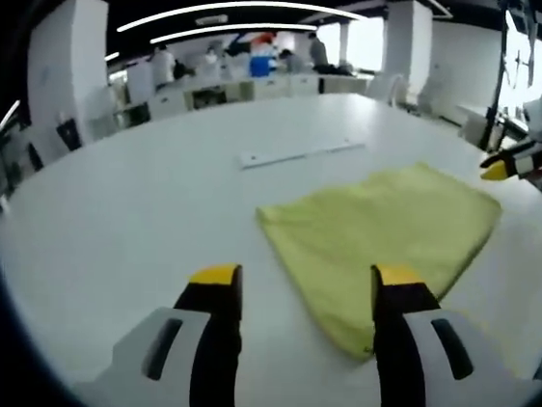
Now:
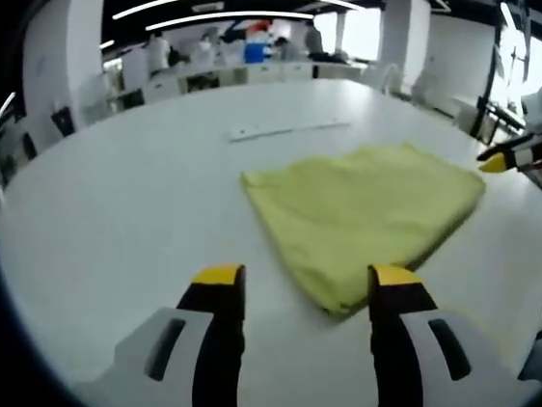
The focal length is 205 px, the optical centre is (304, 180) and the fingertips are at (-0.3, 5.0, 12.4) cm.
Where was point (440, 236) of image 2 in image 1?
[461, 266]
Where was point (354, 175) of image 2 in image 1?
[374, 205]
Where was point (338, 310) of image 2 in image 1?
[361, 353]
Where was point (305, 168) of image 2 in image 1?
[323, 200]
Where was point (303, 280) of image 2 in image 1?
[327, 325]
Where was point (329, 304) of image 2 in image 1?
[351, 348]
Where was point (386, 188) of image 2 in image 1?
[406, 218]
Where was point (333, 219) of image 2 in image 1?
[355, 257]
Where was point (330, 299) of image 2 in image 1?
[353, 344]
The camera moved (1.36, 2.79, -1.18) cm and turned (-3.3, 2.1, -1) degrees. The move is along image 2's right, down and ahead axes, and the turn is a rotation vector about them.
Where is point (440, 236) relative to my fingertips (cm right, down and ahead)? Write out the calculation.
Match in image 1: (461, 266)
Lens distortion: too large to triangulate
Depth ≈ 19.3 cm
Right of the camera ≈ 15.7 cm
Down from the camera ≈ 6.5 cm
Offset = (right, down, depth) − fingertips = (15.7, 6.5, 19.3) − (-0.3, 5.0, 12.4) = (16.0, 1.5, 6.9) cm
Would closing now pinch that exact spot? no
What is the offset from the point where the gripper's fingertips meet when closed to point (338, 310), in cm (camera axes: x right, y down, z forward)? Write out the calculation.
Match in image 1: (361, 353)
Lens distortion: too large to triangulate
Depth ≈ 13.5 cm
Right of the camera ≈ 2.7 cm
Down from the camera ≈ 10.1 cm
Offset = (right, down, depth) − fingertips = (2.7, 10.1, 13.5) − (-0.3, 5.0, 12.4) = (3.0, 5.1, 1.1) cm
Would closing now pinch that exact spot? no
